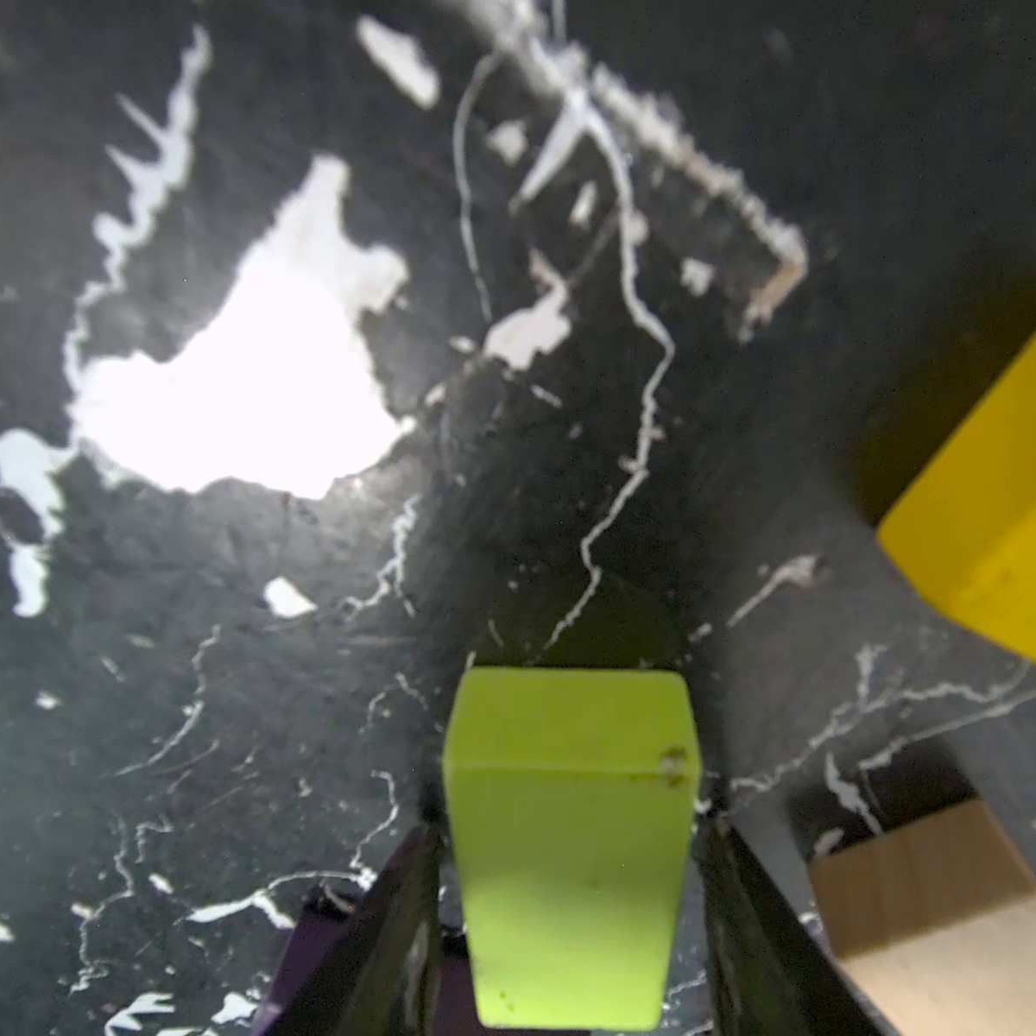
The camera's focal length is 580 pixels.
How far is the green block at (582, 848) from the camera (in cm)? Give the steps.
Real span: about 3.0 cm
Edge pixels: (451, 846), (689, 851)
Apparent span = sqrt((689 - 451)^2 + (851 - 846)^2) = 238 px
Distance = focal length * real span / apparent span = 580 * 3.0 / 238 = 7.3 cm
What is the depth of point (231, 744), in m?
0.086
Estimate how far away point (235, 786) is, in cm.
9.1
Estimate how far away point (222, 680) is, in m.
0.080
